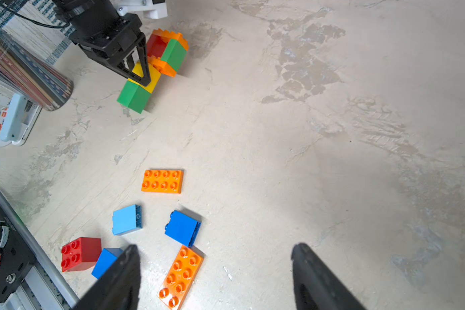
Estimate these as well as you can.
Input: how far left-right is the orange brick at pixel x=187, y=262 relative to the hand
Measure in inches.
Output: It comes to 1.5 in to the left.
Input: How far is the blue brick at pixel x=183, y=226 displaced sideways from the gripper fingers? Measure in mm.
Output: 46 mm to the left, approximately.
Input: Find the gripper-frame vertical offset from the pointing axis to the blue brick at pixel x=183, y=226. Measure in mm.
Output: Move the gripper 154 mm down.
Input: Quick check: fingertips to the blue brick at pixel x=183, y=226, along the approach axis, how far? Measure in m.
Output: 0.156 m from the fingertips.
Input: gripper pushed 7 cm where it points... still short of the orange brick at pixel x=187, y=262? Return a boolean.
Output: true
